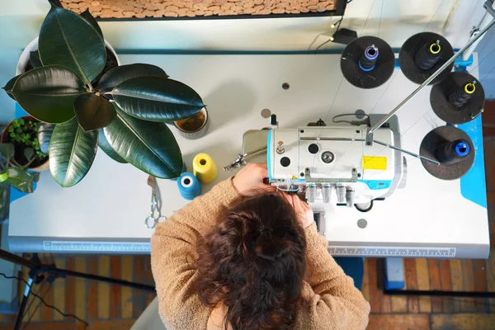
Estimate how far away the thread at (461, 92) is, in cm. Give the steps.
Edges: (474, 80), (452, 104)
Actual size ≈ 9.4 cm
Apparent size = √((474 - 452)² + (104 - 80)²) = 33 px
Focal length ≈ 390 px
Distance = focal length × actual size / apparent size = 390 × 9.4 / 33 = 111.1 cm
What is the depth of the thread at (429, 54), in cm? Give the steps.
Edges: (415, 64), (439, 41)
Actual size ≈ 9.9 cm
Apparent size = √((439 - 415)² + (64 - 41)²) = 33 px
Distance = focal length × actual size / apparent size = 390 × 9.9 / 33 = 117.0 cm
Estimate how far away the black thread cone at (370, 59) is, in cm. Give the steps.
Edges: (339, 62), (395, 62)
Actual size ≈ 17.4 cm
Apparent size = 395 - 339 = 56 px
Distance = focal length × actual size / apparent size = 390 × 17.4 / 56 = 121.2 cm
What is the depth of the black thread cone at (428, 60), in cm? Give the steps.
Edges: (399, 54), (453, 54)
Actual size ≈ 16.9 cm
Apparent size = 453 - 399 = 54 px
Distance = focal length × actual size / apparent size = 390 × 16.9 / 54 = 122.1 cm
